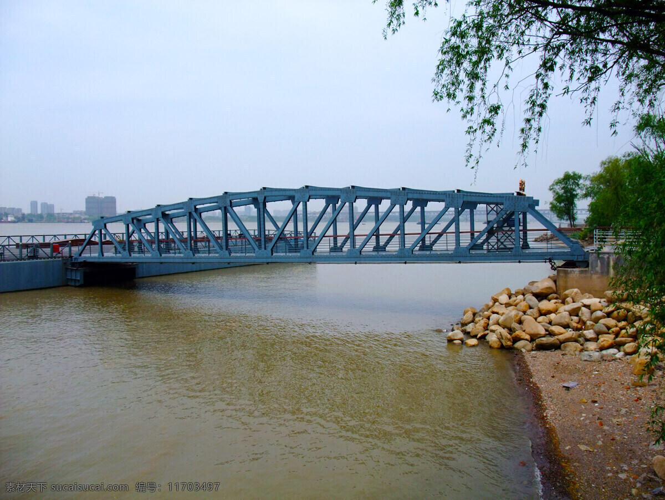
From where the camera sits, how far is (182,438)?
9.21 metres

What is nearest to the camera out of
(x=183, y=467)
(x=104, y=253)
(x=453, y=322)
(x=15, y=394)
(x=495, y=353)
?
(x=183, y=467)

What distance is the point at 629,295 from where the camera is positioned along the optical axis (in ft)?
21.7

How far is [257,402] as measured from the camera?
1095cm

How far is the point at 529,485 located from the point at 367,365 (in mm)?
6699

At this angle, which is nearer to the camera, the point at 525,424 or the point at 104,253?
the point at 525,424

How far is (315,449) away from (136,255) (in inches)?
1051

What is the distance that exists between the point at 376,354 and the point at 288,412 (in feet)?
15.9

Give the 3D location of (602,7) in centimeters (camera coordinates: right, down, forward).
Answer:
(441, -397, 688)

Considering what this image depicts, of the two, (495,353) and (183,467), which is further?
(495,353)

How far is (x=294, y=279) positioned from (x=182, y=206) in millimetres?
11929

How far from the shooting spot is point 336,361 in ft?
45.8

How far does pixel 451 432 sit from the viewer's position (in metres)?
9.12

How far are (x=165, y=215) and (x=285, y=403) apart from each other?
70.3 feet

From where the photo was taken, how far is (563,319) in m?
14.5

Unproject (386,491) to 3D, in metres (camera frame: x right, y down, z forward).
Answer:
(0.94, 4.21, 7.32)

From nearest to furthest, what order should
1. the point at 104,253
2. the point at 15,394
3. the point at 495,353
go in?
the point at 15,394 < the point at 495,353 < the point at 104,253

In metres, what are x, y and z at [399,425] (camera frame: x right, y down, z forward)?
(1.51, 3.98, 9.52)

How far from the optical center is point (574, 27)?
305 inches

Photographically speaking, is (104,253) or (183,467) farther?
(104,253)

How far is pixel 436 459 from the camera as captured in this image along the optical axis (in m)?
8.21

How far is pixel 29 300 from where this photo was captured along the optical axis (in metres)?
25.5

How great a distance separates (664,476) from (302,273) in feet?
116
